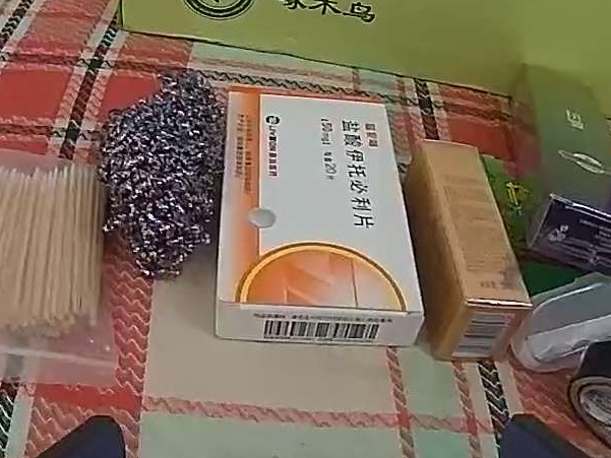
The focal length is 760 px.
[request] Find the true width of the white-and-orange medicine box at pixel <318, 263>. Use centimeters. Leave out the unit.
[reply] 6.4
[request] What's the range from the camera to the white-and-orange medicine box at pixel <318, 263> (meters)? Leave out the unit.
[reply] 0.244
